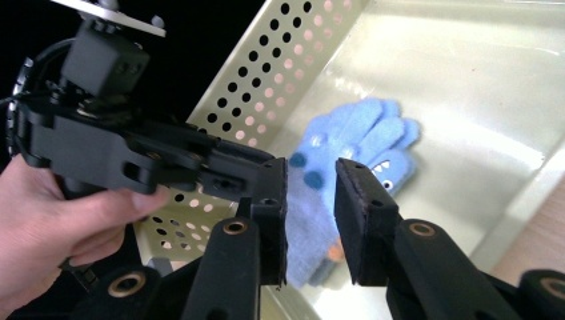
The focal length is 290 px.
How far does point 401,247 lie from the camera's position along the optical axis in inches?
2.60

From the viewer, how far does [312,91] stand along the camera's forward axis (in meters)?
0.27

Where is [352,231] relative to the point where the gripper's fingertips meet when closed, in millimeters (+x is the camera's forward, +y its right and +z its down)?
(-29, 12, 14)

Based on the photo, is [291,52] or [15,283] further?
[291,52]

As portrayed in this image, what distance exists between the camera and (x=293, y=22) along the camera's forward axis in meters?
0.24

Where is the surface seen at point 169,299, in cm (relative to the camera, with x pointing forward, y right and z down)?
(6.0, -2.3, 2.9)

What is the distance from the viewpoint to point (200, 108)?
0.754 feet

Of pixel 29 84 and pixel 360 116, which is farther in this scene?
pixel 360 116

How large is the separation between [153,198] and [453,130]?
18.5 cm

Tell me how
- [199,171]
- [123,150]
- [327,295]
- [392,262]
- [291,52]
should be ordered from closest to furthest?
1. [392,262]
2. [123,150]
3. [199,171]
4. [327,295]
5. [291,52]

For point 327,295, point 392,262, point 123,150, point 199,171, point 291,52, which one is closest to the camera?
point 392,262

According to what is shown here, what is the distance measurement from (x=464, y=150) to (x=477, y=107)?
0.03m

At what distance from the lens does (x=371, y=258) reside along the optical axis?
3.00 inches

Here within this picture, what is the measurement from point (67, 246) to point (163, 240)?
0.07 m

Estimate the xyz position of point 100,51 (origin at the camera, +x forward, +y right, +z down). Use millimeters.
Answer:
(143, -90, -54)

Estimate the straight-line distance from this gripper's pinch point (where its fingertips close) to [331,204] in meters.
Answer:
0.08

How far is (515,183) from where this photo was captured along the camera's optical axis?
0.15 m

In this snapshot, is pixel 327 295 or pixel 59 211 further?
pixel 327 295

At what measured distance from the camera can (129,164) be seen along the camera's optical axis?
14.4 cm

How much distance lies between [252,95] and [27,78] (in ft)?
0.48

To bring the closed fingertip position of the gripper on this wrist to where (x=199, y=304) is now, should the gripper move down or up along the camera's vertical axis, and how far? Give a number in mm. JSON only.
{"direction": "down", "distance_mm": 18}

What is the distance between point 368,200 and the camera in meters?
0.08

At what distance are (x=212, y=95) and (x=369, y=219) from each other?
0.19 metres

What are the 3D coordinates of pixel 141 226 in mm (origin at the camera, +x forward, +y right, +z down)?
(221, -107, 51)

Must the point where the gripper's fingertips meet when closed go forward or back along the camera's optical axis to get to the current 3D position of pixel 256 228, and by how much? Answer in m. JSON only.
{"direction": "back", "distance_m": 0.043}

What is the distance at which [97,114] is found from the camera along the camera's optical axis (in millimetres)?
152

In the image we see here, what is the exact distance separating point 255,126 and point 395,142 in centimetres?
12.5
